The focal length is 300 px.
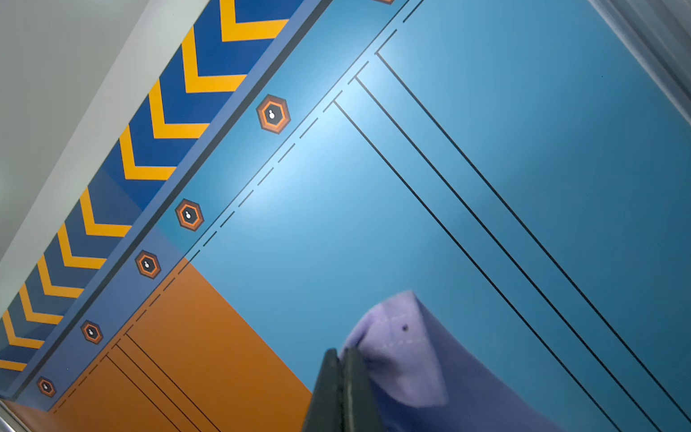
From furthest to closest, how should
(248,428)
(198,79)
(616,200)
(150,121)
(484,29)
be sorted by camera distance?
(248,428) → (150,121) → (198,79) → (616,200) → (484,29)

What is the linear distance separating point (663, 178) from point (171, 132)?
1.993 feet

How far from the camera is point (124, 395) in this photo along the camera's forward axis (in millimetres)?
586

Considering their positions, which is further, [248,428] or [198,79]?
[248,428]

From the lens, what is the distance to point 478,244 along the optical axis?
1.275ft

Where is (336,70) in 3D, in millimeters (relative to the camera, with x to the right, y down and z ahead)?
(-11, -167, 357)

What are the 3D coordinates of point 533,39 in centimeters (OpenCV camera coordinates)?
(20.4, -18.0, 31.5)

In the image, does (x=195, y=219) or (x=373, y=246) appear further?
(x=195, y=219)

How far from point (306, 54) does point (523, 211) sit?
1.048ft

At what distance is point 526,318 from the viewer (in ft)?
1.328

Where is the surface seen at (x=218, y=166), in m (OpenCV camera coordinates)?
(-0.179, -0.066, 0.420)

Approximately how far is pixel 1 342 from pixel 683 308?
3.639 ft

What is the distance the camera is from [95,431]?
0.629 metres

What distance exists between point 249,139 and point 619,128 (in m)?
0.437

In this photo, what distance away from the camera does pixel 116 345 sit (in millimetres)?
554

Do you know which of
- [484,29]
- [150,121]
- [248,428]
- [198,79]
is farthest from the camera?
[248,428]

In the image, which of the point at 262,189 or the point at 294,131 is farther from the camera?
the point at 262,189

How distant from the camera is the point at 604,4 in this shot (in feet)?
0.970

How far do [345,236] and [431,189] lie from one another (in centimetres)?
12.7

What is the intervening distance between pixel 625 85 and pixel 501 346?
326mm

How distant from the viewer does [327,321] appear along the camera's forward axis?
462 mm

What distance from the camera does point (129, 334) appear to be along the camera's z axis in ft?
1.775

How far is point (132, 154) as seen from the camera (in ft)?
1.437
